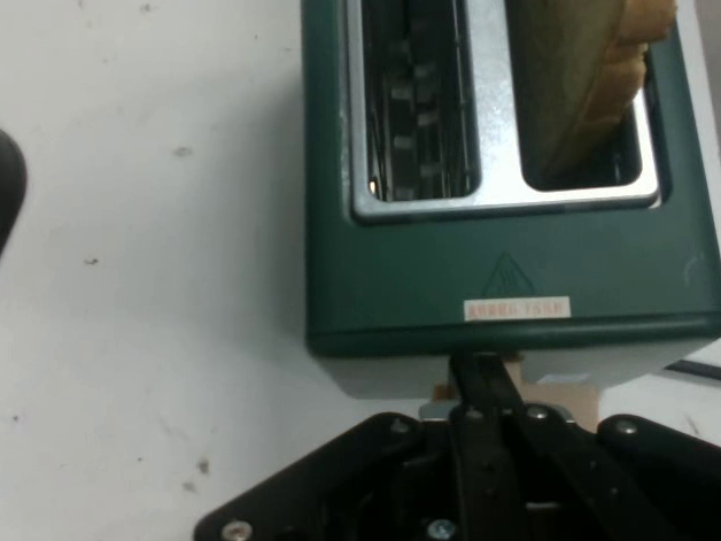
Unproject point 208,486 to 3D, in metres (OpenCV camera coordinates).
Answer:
(-0.076, 0.109, 0.352)

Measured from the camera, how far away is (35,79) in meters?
0.43

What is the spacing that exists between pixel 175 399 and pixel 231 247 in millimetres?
87

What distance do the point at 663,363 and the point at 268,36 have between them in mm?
299

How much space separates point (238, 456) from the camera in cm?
35.6

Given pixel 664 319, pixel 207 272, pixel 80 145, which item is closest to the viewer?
pixel 664 319

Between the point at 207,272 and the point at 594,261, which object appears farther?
the point at 207,272

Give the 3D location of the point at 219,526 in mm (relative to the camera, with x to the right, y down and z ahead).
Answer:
(-21, 38, 104)

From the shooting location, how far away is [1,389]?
37.6 cm

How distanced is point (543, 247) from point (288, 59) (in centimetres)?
26.6

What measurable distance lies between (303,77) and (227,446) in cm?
20.3

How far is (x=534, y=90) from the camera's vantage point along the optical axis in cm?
25.8

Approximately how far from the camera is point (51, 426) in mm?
368

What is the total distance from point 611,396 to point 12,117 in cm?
37.7

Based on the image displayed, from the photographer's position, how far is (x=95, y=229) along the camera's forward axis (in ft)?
1.31

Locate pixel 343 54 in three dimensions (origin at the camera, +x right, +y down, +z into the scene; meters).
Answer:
(-0.006, -0.072, 0.232)

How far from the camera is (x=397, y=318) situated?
20.5 cm

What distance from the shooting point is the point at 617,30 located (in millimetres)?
189

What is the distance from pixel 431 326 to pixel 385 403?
15.9 centimetres

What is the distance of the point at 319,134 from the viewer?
225 mm

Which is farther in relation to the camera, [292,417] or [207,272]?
[207,272]

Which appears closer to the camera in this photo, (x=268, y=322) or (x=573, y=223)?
(x=573, y=223)

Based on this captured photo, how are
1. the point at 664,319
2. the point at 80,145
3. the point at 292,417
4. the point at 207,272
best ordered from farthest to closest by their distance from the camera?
the point at 80,145 → the point at 207,272 → the point at 292,417 → the point at 664,319
